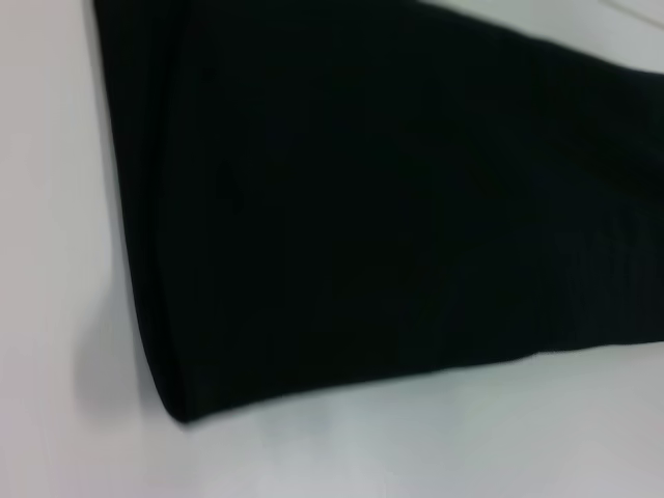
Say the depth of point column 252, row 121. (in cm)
26.8 cm
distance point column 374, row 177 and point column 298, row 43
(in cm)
7.1 cm
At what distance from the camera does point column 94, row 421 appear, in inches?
7.7 in
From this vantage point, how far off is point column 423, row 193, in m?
0.318 m
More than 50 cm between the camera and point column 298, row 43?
no
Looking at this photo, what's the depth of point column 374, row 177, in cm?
30.2 cm
